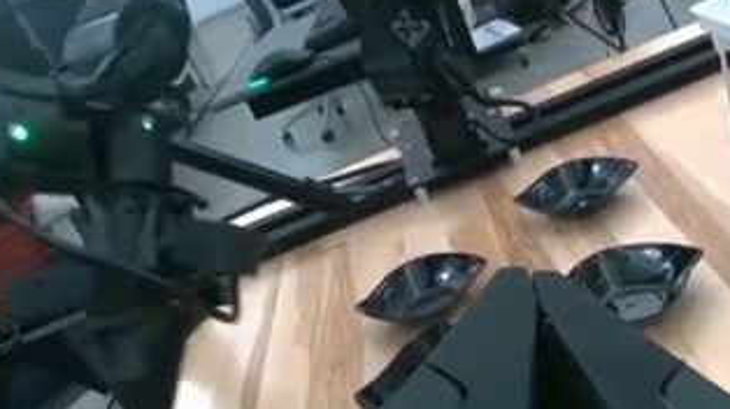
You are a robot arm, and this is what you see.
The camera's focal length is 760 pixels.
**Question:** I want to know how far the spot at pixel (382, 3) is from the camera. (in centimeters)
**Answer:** 71.9

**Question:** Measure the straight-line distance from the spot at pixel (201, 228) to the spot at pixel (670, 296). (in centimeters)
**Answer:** 30.4

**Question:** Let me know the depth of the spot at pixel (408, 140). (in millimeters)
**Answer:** 819

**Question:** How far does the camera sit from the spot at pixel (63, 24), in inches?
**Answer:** 20.4

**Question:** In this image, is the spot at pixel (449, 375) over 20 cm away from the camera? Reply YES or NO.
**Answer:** NO.

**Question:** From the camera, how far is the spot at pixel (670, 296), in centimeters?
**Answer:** 46.8

